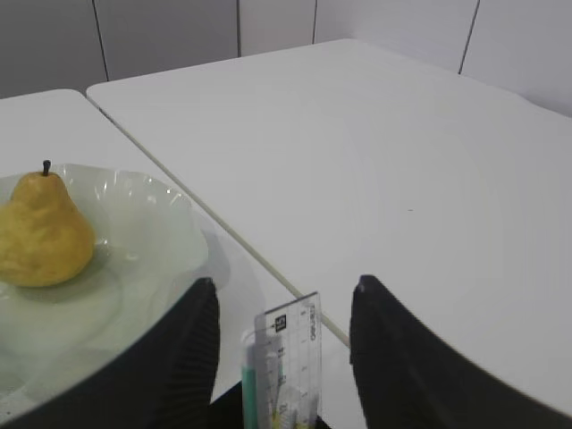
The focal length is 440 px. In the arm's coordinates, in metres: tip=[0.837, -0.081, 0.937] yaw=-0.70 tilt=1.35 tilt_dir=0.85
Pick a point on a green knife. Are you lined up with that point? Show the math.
Green knife: pixel (252, 385)
Where the gripper would land if lowered straight down: (270, 386)
Gap right in the picture ≈ -0.006 m
Gap up in the picture ≈ 0.001 m
Picture right, in the arm's axes = (cos(yaw), sin(yaw)) = (cos(-0.70), sin(-0.70)) = (0.765, -0.644)
Picture up, in the arm's axes = (-sin(yaw), cos(yaw)) = (0.644, 0.765)
Move = gap right · picture right + gap up · picture up = -0.006 · (0.765, -0.644) + 0.001 · (0.644, 0.765) = (-0.004, 0.005) m
Target = tip + move = (0.837, -0.081) + (-0.004, 0.005) = (0.833, -0.076) m
Distance to move = √((-0.004)² + 0.005²) = 0.006 m
Lined up (within 0.02 m)? 0.006 < 0.02, so yes
